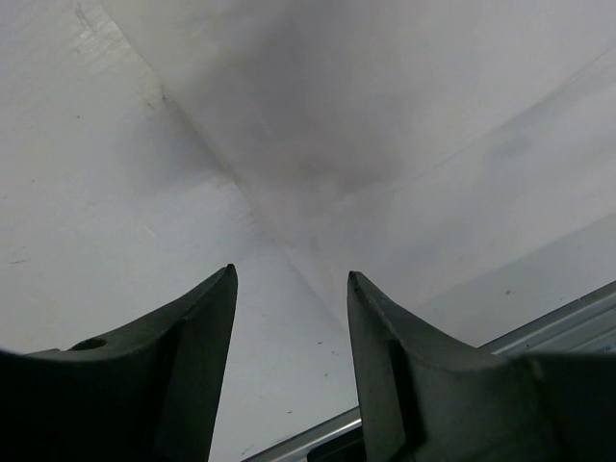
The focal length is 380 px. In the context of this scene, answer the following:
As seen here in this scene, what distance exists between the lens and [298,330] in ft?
0.83

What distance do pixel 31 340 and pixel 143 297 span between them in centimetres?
7.3

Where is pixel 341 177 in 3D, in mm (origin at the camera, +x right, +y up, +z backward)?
(18, 29, -196)

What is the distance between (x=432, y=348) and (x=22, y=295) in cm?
22.0

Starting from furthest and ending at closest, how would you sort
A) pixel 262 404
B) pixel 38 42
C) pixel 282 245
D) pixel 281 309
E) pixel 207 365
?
pixel 262 404, pixel 281 309, pixel 282 245, pixel 38 42, pixel 207 365

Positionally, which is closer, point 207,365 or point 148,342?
point 148,342

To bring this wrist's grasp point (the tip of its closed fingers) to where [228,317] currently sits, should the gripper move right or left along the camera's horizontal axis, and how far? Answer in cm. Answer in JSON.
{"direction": "left", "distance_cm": 2.2}

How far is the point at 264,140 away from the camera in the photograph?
179 mm

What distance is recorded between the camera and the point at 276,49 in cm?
15.9

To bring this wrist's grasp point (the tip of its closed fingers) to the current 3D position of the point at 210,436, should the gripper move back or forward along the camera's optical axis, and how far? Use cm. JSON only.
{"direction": "back", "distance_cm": 3.4}

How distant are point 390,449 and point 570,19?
19.8 cm

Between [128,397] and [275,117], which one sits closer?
[128,397]

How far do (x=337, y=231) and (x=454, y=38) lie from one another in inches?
4.32

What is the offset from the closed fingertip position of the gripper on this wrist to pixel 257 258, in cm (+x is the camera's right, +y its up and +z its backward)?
(-2.2, 0.3, -6.6)

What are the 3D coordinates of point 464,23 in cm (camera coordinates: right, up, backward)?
(7.0, 9.3, -16.4)

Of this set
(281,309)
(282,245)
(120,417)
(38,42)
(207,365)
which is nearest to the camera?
(120,417)

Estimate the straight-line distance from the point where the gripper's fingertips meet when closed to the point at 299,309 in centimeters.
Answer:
9.7

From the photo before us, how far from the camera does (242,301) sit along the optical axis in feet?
0.76

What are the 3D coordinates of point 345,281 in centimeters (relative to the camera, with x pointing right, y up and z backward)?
(2.4, -3.0, -23.5)

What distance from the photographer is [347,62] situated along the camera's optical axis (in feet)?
0.55

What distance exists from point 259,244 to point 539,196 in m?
0.17

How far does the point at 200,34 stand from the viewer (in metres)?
0.15

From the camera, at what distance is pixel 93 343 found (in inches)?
2.98

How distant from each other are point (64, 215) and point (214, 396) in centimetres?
12.6

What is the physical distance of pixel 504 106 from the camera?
0.19 m

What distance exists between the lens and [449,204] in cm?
21.7
